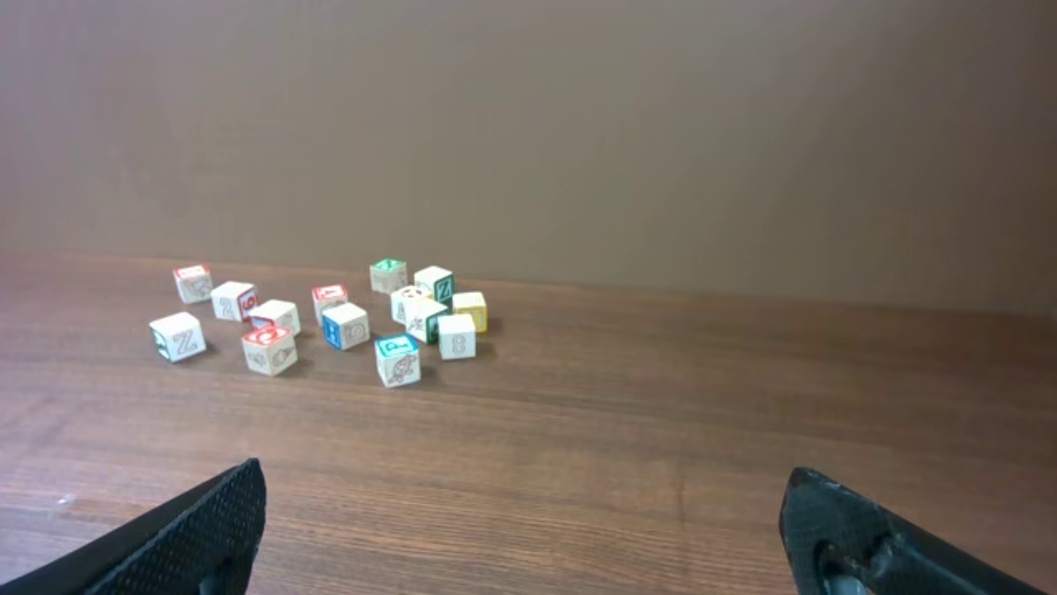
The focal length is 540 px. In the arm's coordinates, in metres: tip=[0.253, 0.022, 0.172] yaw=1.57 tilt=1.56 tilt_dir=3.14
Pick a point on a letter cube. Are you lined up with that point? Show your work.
Letter cube: pixel (398, 356)
Spot straight below the gripper: below the picture
Error right in the picture ≈ -0.095 m
Error up in the picture ≈ 0.294 m
Picture right, in the arm's axes = (cos(yaw), sin(yaw)) = (cos(1.57), sin(1.57)) = (0.001, 1.000)
Picture up, in the arm's axes = (-sin(yaw), cos(yaw)) = (-1.000, 0.001)
Move = error right × picture right + error up × picture up = -0.095 × (0.001, 1.000) + 0.294 × (-1.000, 0.001) = (-0.294, -0.095) m
Target = tip + move = (0.253, 0.022) + (-0.294, -0.095) = (-0.041, -0.073) m
Length of the move = √((-0.294)² + (-0.095)²) = 0.309 m
Lined up (within 0.02 m)? 0.309 ≥ 0.02, so no
